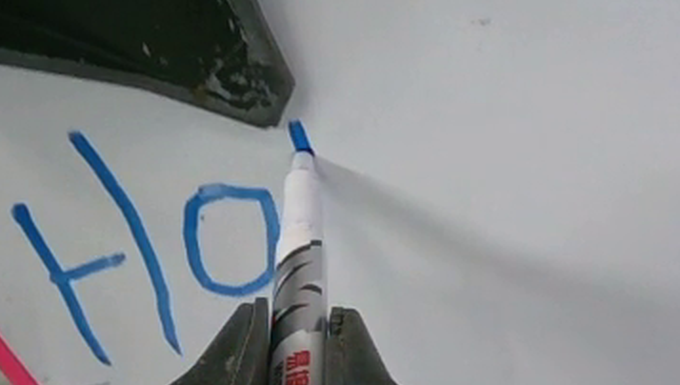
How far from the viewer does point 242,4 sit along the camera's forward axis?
156mm

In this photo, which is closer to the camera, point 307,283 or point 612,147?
point 307,283

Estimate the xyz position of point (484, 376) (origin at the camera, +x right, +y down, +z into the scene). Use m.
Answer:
(0.040, 0.051, 0.226)

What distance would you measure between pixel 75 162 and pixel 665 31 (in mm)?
130

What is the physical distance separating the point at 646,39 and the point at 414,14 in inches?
1.93

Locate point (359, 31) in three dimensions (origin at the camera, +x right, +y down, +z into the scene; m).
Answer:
(0.004, -0.033, 0.170)

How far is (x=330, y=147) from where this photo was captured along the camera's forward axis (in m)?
0.18

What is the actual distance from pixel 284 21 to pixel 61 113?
0.05 metres

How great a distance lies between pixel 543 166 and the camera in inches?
7.46

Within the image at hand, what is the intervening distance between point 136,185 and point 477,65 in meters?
0.08

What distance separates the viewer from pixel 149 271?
0.661ft

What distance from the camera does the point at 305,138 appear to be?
0.18 meters

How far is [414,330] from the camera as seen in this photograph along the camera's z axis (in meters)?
0.22

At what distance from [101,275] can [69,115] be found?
44 millimetres

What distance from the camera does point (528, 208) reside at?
0.20 metres

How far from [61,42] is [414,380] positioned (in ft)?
0.42

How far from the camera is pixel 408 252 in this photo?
202mm

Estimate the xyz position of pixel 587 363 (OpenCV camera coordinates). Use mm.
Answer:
(68, 47, 226)

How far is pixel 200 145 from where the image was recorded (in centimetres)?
18.3

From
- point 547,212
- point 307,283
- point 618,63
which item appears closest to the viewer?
point 307,283

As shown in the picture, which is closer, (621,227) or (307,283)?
(307,283)

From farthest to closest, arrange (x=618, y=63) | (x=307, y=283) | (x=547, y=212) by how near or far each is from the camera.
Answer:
(x=547, y=212) > (x=618, y=63) > (x=307, y=283)

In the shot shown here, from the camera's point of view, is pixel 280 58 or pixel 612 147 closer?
pixel 280 58
